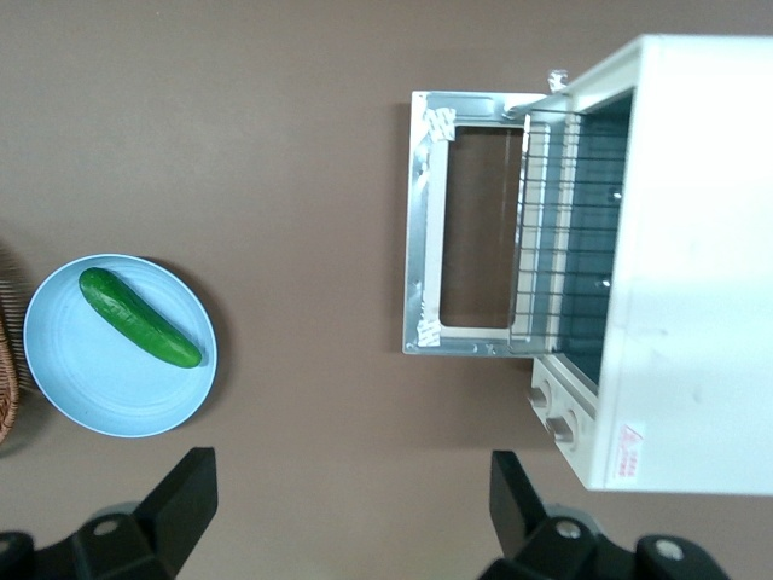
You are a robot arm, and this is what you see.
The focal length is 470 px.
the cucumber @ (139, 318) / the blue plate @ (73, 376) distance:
0.140 metres
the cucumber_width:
0.042 metres
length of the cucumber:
0.162 metres
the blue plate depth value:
0.576 metres
